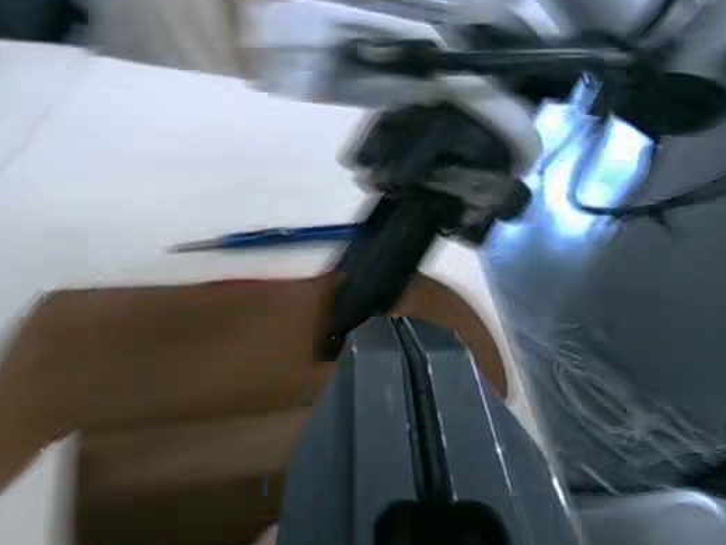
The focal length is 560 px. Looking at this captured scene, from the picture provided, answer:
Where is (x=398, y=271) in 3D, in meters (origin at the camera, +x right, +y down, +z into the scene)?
(0.014, 0.000, 0.224)

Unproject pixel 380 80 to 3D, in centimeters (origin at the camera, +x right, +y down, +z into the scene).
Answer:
(0.5, -5.9, 17.1)

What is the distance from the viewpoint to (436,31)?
0.174 metres

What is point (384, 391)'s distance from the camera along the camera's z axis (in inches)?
2.70

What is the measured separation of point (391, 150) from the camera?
200mm

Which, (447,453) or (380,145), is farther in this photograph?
(380,145)

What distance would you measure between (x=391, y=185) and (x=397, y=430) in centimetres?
15.2

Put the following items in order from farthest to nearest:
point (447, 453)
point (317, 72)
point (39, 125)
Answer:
point (39, 125) → point (317, 72) → point (447, 453)

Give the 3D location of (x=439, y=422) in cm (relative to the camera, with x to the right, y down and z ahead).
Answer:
(0.9, 1.8, 6.4)

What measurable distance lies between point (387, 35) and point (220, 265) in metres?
0.242

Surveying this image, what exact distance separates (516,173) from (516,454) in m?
0.153

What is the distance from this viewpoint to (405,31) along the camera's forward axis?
0.168 metres

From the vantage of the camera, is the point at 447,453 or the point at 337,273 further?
the point at 337,273

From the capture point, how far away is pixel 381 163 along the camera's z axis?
0.204m

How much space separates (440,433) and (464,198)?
0.161 metres

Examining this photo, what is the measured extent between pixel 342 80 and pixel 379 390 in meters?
0.132

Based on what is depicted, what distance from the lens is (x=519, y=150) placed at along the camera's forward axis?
19.1 centimetres

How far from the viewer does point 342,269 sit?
0.775ft

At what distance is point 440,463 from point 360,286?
0.162m

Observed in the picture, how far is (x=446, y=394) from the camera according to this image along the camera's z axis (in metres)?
0.068

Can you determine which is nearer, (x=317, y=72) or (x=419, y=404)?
(x=419, y=404)

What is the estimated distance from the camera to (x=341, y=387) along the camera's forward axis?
7.1 cm

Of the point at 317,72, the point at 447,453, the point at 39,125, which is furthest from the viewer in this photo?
the point at 39,125
